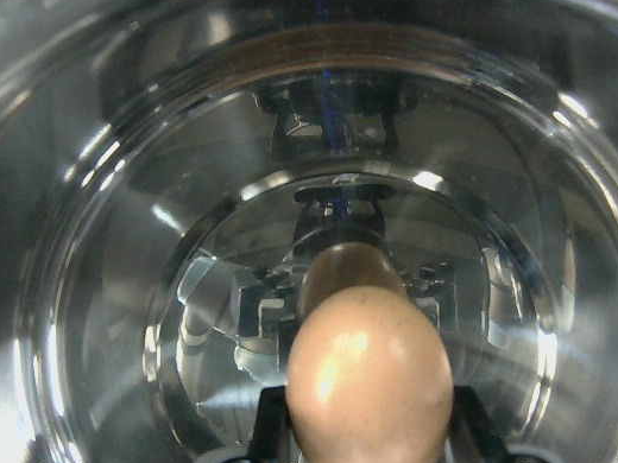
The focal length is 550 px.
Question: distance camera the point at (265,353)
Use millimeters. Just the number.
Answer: 189

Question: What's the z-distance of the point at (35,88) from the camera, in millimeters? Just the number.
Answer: 106

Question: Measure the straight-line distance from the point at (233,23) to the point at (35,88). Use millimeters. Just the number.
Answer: 42

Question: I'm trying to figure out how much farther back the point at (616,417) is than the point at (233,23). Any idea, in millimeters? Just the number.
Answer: 57

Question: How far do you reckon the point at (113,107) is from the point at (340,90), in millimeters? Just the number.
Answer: 60

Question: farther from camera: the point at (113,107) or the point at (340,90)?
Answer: point at (340,90)

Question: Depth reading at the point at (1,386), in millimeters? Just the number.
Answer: 153

